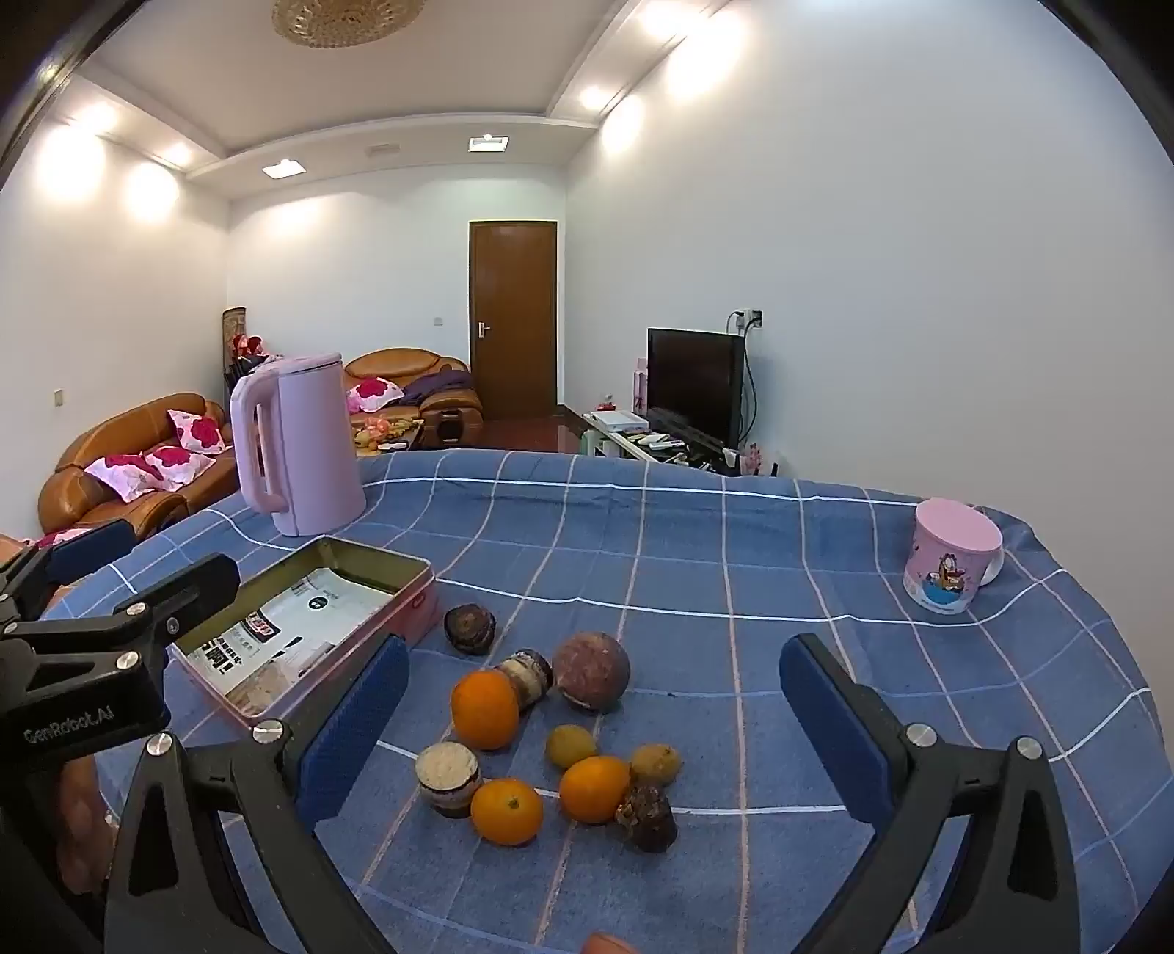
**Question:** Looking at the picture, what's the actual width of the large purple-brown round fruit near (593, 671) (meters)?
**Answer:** 0.05 m

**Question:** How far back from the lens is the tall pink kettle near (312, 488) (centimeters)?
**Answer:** 48 cm

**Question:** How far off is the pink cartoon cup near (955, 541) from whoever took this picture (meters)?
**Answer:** 0.31 m

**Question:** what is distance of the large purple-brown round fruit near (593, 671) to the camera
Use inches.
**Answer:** 10 in

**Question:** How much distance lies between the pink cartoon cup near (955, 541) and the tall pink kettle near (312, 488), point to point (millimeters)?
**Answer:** 693 mm

